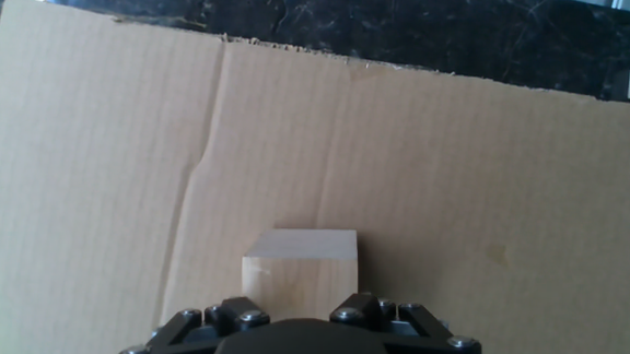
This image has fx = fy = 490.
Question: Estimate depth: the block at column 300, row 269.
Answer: 7.4 inches

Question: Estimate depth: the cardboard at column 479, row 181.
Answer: 12.0 inches

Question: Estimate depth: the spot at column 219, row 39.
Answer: 12.3 inches

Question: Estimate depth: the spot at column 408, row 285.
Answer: 12.2 inches

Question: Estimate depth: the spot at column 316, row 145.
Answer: 12.2 inches

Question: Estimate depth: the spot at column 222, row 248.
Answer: 12.4 inches

